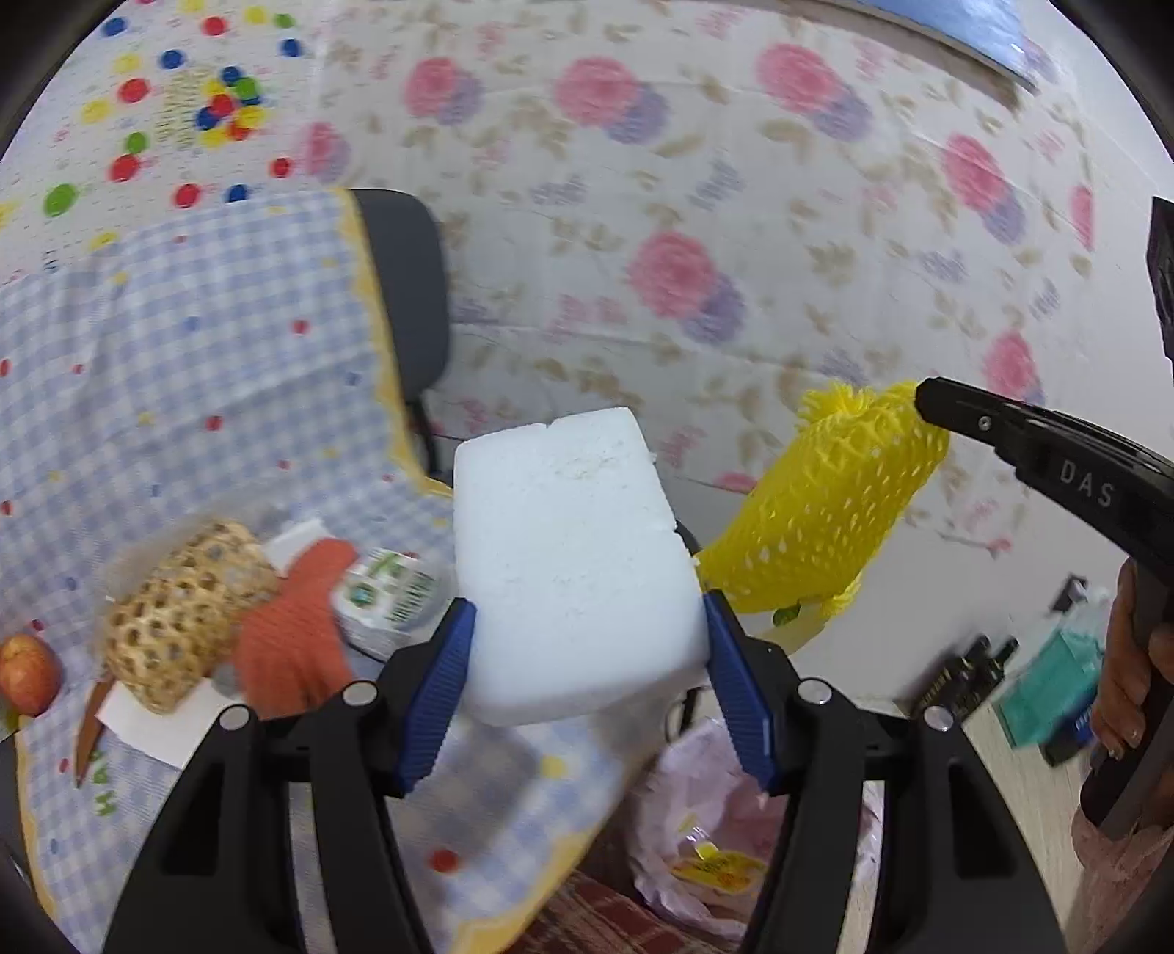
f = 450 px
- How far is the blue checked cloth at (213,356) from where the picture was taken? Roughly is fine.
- 12 inches
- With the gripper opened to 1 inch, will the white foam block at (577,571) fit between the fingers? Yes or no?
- No
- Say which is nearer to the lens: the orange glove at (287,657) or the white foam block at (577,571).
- The white foam block
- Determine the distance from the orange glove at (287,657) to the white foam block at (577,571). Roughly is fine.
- 9 inches
